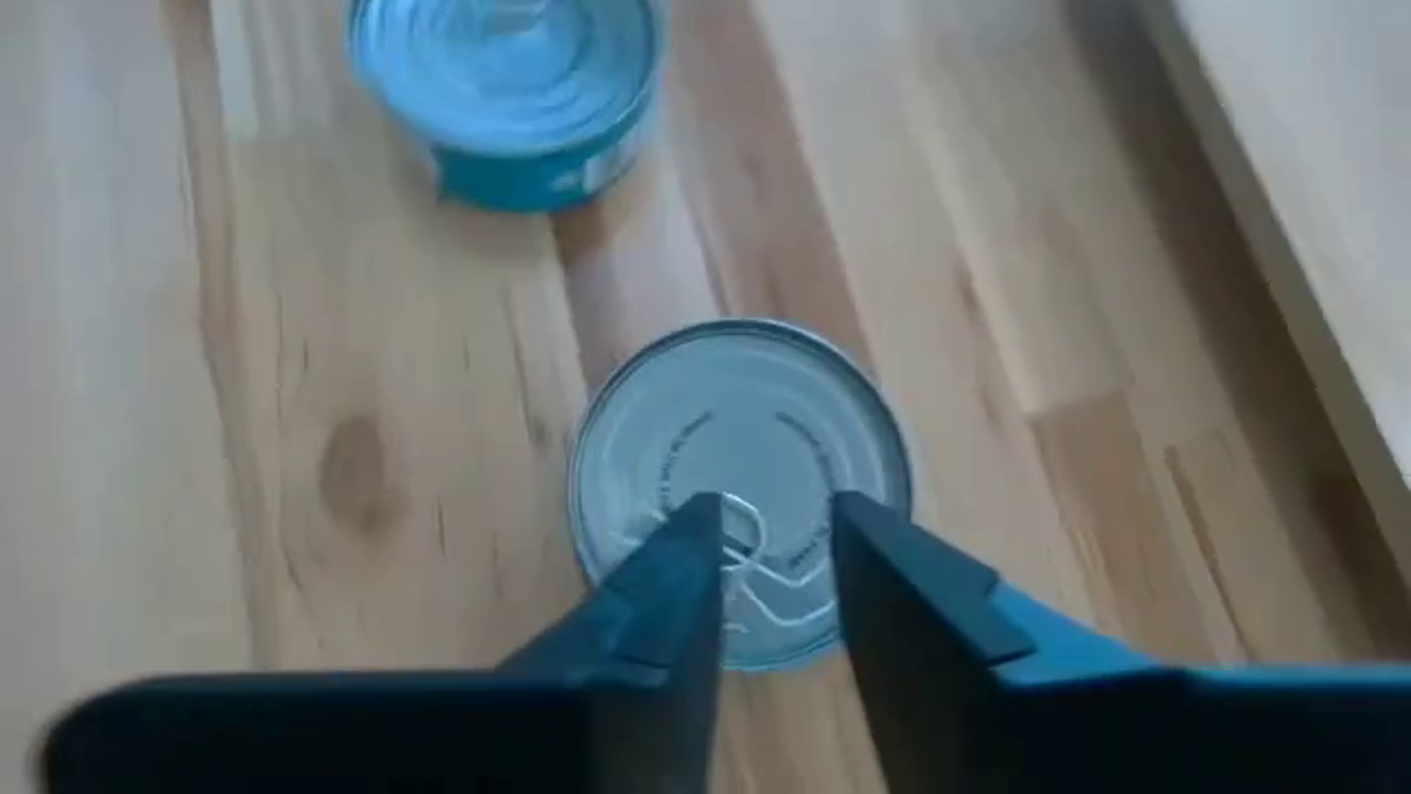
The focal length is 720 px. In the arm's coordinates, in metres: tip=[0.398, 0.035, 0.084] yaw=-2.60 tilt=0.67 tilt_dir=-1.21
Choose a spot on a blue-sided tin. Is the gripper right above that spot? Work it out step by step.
Blue-sided tin: at (512, 78)
Where the gripper would land: (759, 538)
Error right in the image: about -0.059 m
Error up in the image: about 0.127 m
Image right, in the arm's axes = (cos(yaw), sin(yaw)) = (cos(-2.60), sin(-2.60)) = (-0.857, -0.516)
Image up, in the arm's axes = (-sin(yaw), cos(yaw)) = (0.516, -0.857)
Move = error right * image right + error up * image up = -0.059 * (-0.857, -0.516) + 0.127 * (0.516, -0.857) = (0.116, -0.078) m
Target = tip + move = (0.398, 0.035) + (0.116, -0.078) = (0.514, -0.043) m
Length of the move = sqrt(0.116^2 + (-0.078)^2) = 0.140 m
Lined up (within 0.02 m)? 0.140 >= 0.02, so no
